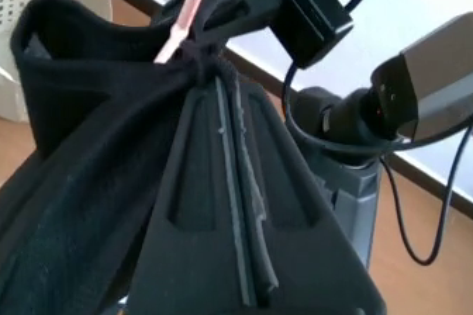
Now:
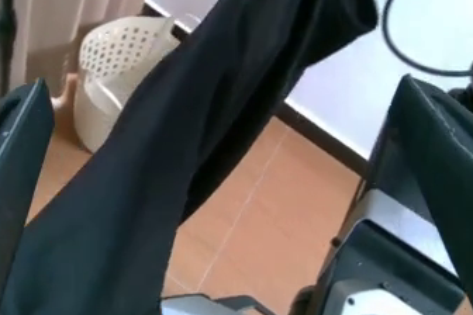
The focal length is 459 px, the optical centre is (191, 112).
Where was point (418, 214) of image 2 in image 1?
hidden
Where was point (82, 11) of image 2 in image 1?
out of view
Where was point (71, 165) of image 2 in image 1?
out of view
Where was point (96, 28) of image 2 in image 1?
out of view
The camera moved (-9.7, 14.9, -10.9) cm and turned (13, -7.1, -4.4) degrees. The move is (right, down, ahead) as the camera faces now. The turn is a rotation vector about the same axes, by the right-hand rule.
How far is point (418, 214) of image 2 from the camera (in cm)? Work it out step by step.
In image 1: hidden, so can't triangulate
Estimated depth ≈ 56.8 cm
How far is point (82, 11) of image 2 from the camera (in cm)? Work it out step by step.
In image 1: out of view, so can't triangulate
Estimated depth ≈ 130.0 cm
